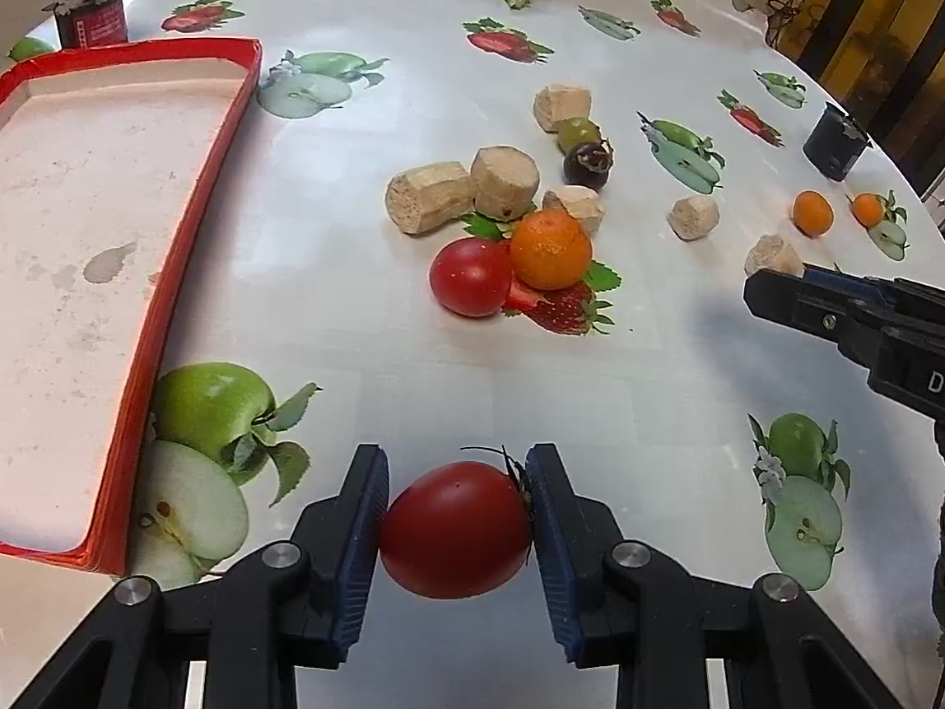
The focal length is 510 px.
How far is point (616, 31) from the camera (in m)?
0.470
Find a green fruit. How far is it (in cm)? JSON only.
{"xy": [798, 440], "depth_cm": 21.0}
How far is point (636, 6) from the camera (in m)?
0.549
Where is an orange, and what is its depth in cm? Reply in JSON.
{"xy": [551, 247], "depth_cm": 20.8}
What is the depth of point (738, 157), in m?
0.361
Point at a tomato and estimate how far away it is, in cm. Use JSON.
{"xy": [454, 537], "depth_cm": 9.9}
